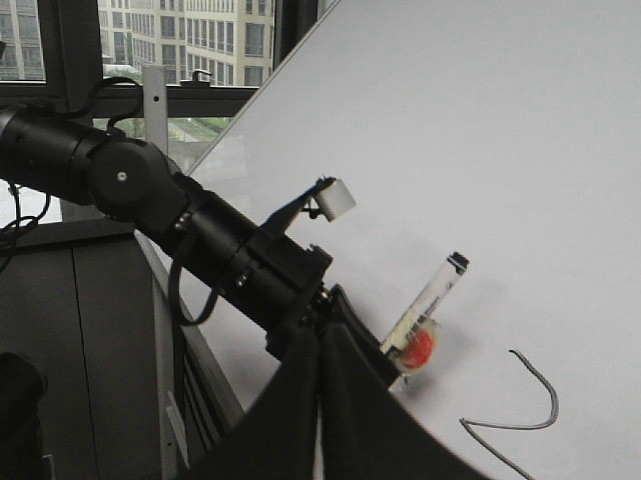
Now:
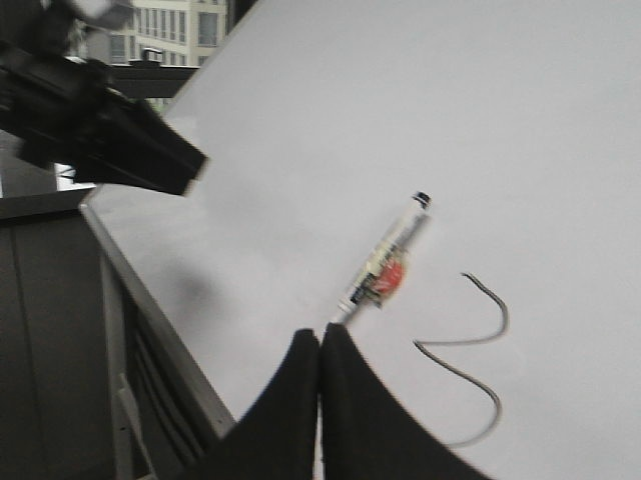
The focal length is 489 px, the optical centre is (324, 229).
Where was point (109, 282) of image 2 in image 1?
[160, 306]
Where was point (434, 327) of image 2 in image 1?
[480, 405]
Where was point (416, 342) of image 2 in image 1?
[462, 421]
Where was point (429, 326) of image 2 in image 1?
[475, 404]
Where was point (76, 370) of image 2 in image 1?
[128, 385]
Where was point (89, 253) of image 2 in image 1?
[142, 275]
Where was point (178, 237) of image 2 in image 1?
hidden
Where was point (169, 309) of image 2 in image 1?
[216, 350]
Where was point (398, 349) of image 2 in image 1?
[442, 424]
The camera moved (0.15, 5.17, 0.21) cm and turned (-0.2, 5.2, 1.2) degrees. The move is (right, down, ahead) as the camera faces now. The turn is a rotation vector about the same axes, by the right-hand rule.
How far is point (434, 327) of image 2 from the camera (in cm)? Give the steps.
Match in image 1: (480, 405)
Lens distortion: small
Corrected for the turn = (480, 405) rotated by (0.2, -5.2, -1.2) degrees = (436, 396)
Disparity in y = 396 − 327 = 69 px
Pixels from centre = 396 − 229 = 167 px
Depth = (focal length × move down − pixels from centre × move ahead) ÷ disparity = (489 × 5.17 − 167 × 0.21) ÷ 69 = (2528.13 − 35.07) ÷ 69 = 2493.06 ÷ 69 = 36.1 cm
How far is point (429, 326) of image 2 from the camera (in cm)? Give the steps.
Match in image 1: (475, 404)
Lens distortion: small
Corrected for the turn = (475, 404) rotated by (0.2, -5.2, -1.2) degrees = (431, 395)
Disparity in y = 395 − 326 = 69 px
Pixels from centre = 395 − 229 = 166 px
Depth = (focal length × move down − pixels from centre × move ahead) ÷ disparity = (489 × 5.17 − 166 × 0.21) ÷ 69 = (2528.13 − 34.86) ÷ 69 = 2493.27 ÷ 69 = 36.1 cm
